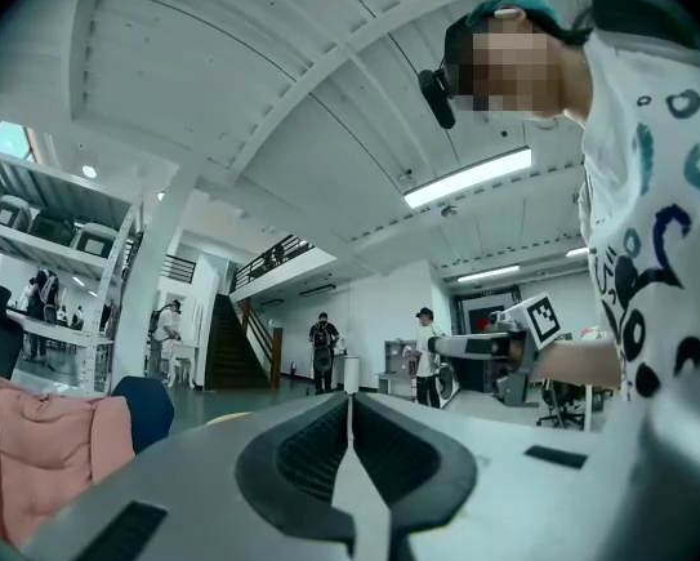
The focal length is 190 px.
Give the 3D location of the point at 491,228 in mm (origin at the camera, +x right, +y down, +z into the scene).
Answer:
(2253, -856, 2710)

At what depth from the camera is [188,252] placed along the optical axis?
6.181 meters

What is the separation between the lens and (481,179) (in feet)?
4.743

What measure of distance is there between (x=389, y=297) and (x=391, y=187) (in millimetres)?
2267

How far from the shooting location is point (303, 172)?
6.386 ft

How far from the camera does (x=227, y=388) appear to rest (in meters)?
2.859

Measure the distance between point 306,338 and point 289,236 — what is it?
2724 mm

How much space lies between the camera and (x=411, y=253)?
353.4 cm

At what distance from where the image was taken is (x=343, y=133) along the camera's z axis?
1542 mm

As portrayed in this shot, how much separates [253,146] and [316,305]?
13.444ft

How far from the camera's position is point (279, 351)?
3782 millimetres

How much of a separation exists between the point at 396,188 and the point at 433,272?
2.245 metres

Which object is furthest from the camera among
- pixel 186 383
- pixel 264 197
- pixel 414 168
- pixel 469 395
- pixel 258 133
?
pixel 469 395

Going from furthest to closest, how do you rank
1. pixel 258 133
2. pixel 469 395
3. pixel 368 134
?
pixel 469 395, pixel 368 134, pixel 258 133

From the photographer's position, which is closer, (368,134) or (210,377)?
(368,134)

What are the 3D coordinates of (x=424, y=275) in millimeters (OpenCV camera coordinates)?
(1413, -109, 3576)

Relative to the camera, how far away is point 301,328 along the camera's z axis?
17.065 feet

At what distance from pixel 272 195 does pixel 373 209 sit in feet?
4.209

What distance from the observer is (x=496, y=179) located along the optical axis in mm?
1855

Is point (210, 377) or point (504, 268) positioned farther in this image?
point (504, 268)

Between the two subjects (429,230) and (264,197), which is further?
(429,230)

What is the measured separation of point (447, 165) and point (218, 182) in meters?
2.361

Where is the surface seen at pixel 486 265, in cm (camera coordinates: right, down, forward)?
(284.6, -36.2, 362.2)
